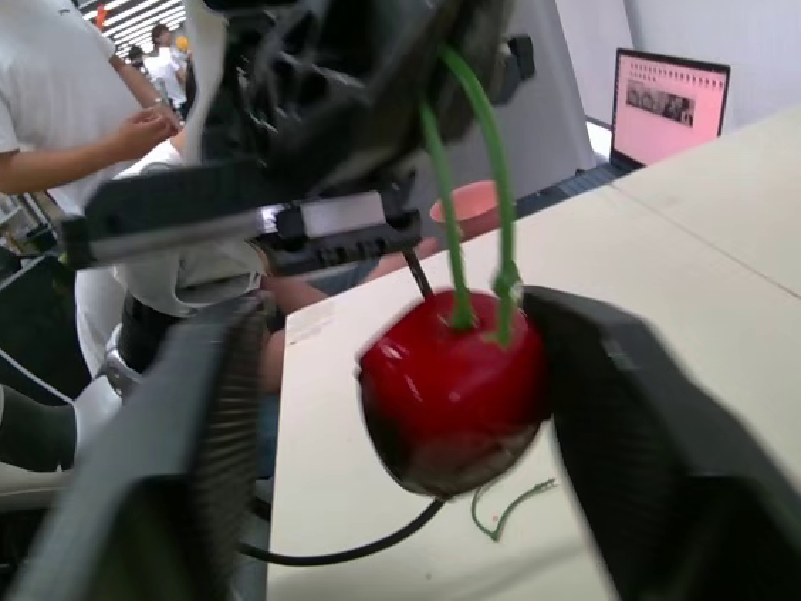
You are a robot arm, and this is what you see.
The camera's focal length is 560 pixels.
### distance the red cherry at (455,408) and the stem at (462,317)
1.3 cm

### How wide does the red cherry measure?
3.1 cm

